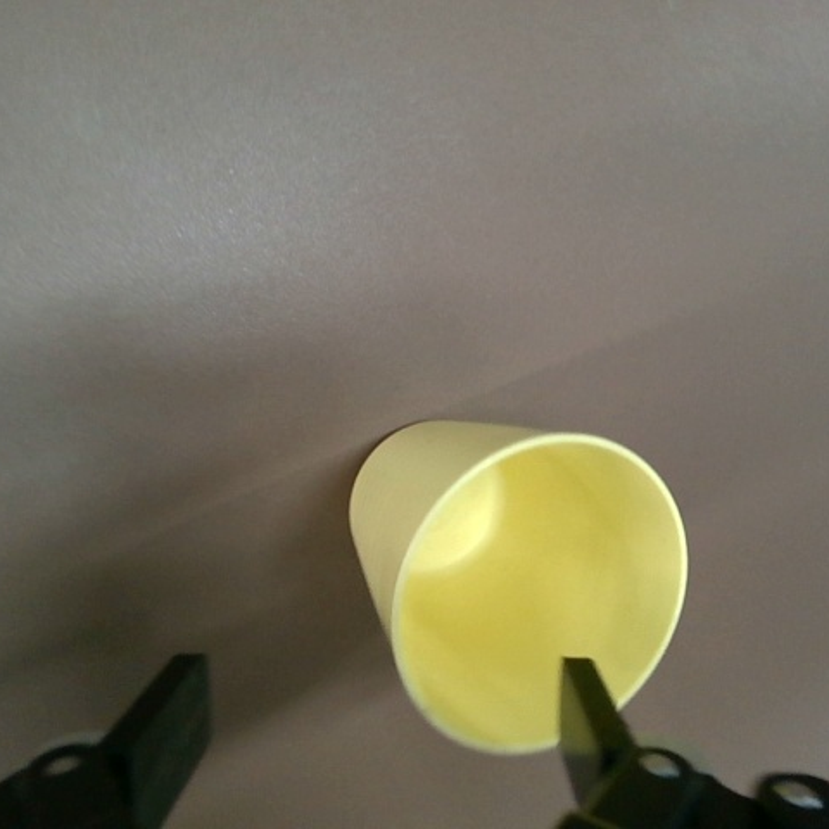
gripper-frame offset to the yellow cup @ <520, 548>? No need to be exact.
right: 4 cm, up: 2 cm, forward: 6 cm
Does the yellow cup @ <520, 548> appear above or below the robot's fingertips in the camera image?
above
